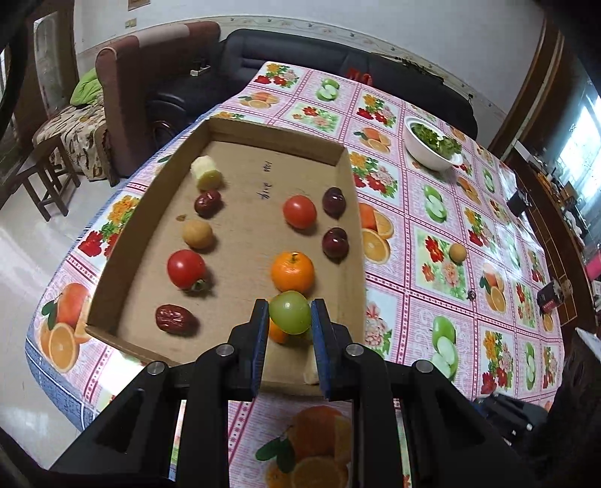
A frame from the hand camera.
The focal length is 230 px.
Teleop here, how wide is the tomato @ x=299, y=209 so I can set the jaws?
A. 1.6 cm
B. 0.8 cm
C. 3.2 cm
C

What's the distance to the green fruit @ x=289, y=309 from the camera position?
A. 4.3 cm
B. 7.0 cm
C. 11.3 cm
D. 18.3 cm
C

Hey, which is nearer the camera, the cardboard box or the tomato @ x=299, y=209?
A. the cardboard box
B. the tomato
B

